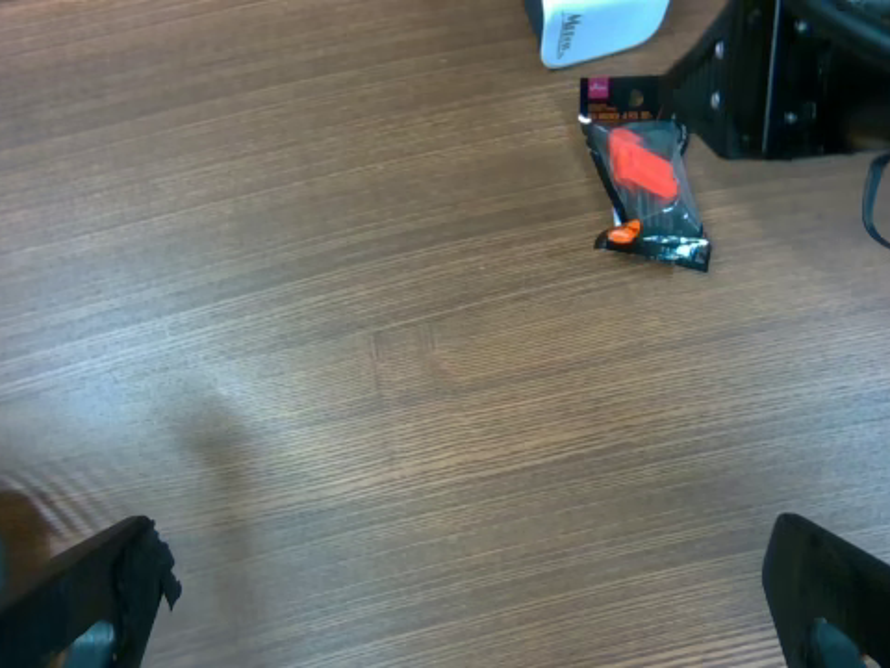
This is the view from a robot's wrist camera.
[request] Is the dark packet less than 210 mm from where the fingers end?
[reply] No
